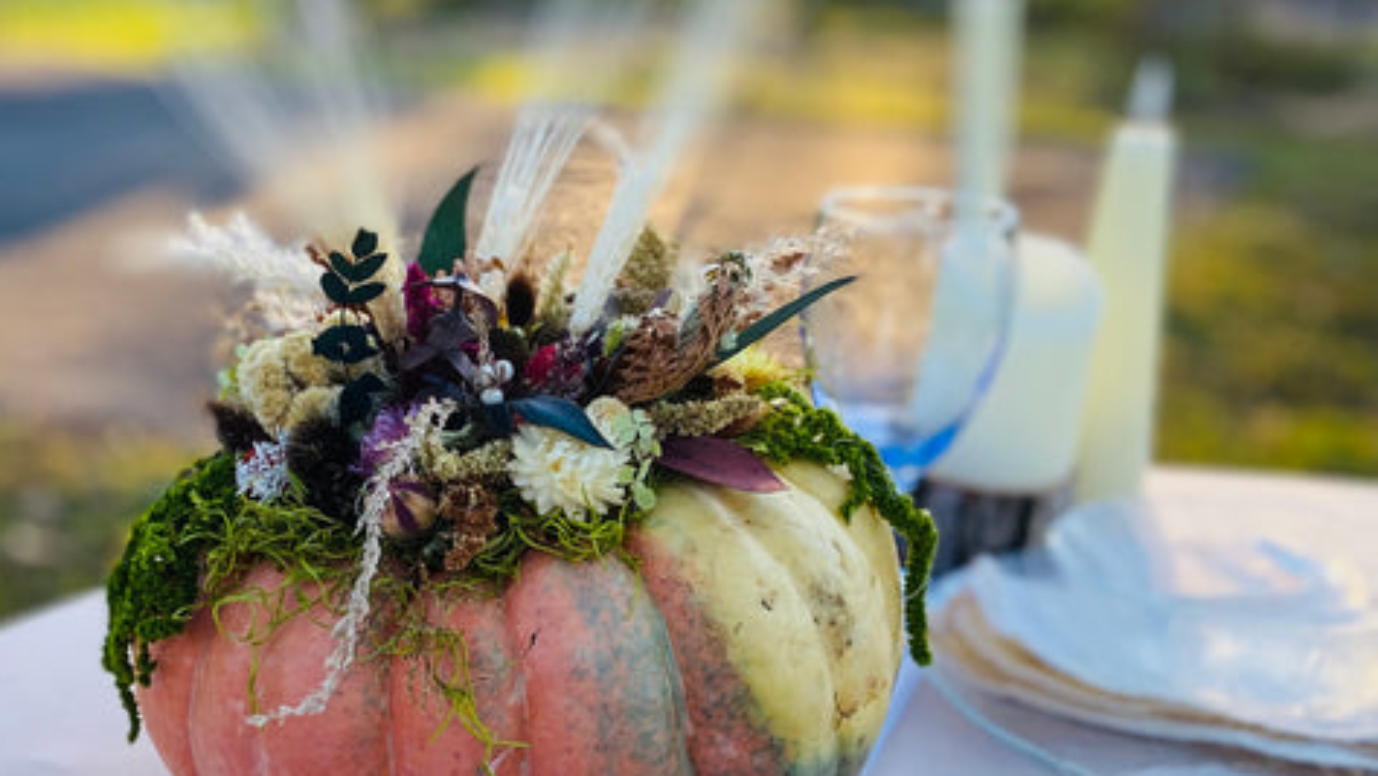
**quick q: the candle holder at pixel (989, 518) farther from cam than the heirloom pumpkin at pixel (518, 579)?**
Yes

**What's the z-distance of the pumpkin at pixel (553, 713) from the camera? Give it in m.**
Around 0.765 m.

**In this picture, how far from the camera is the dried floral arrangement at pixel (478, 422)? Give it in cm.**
Depth: 76.4 cm.

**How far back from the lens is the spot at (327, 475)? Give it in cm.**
It's 79.3 cm away.

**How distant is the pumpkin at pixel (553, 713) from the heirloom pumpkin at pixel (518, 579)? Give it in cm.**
They're about 4.2 cm apart.

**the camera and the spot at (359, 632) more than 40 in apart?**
No

